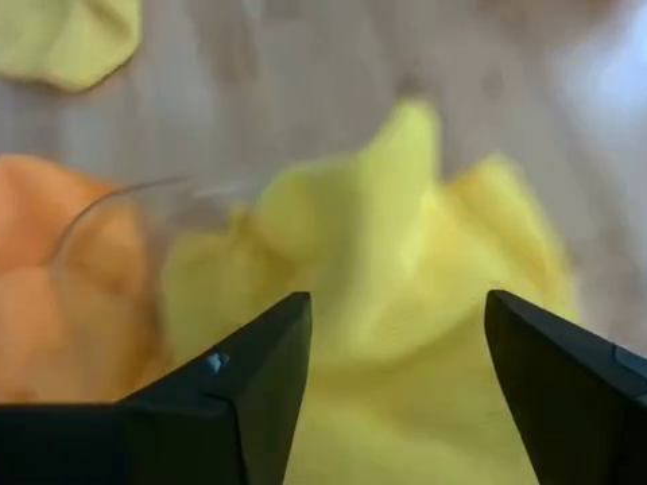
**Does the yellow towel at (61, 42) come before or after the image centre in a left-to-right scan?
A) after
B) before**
B

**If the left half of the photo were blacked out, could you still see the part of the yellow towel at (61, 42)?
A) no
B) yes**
A

